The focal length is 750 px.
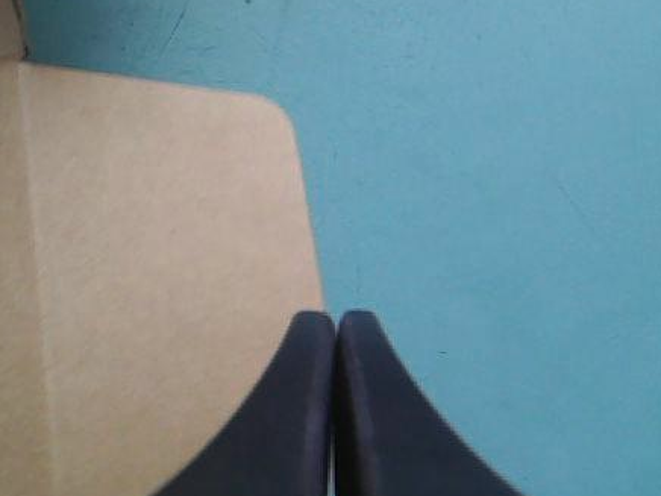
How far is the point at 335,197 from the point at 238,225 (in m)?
0.050

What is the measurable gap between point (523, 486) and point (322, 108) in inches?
7.67

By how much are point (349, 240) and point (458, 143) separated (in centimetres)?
8.0

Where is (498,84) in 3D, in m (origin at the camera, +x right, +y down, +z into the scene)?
(0.089, -0.087, 0.394)

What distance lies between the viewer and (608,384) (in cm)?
34.0

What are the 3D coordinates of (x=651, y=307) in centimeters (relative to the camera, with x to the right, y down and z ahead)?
(14.9, 2.7, 35.7)

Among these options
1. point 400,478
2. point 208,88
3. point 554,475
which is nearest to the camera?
point 400,478

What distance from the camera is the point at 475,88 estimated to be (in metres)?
0.392

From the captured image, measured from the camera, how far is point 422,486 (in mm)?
76

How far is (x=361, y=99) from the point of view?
381 mm

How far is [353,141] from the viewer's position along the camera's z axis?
37.1 centimetres

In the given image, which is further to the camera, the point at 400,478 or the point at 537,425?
the point at 537,425

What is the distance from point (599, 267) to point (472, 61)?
126mm

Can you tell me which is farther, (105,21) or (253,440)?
(105,21)

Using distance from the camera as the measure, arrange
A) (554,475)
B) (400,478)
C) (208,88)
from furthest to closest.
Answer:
(208,88)
(554,475)
(400,478)

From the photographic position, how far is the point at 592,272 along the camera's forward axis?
1.179 ft

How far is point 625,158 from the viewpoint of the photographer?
38.6 centimetres

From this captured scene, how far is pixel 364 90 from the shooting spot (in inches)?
15.10

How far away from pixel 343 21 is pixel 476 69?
0.252 feet

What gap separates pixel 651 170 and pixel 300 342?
329 mm

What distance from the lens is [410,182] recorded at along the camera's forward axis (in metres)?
0.366

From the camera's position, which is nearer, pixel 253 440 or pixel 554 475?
pixel 253 440

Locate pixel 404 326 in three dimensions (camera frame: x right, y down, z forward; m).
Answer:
(0.033, 0.035, 0.339)
